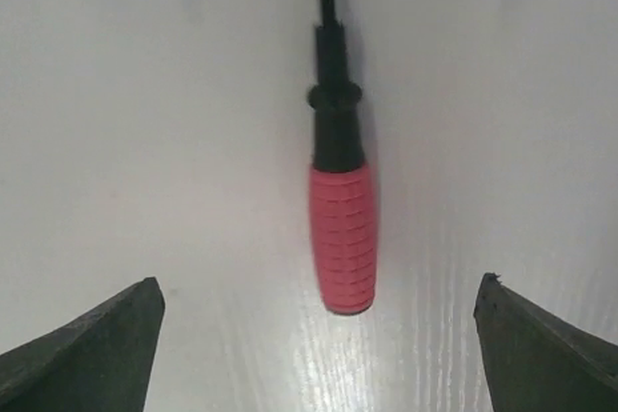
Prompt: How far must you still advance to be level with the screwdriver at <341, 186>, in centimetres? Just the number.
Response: 3.8

